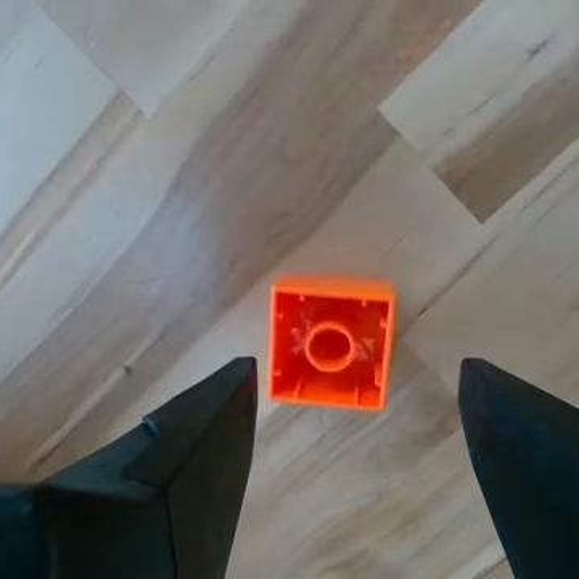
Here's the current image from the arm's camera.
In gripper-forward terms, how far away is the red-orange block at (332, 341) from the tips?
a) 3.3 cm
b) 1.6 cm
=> a)
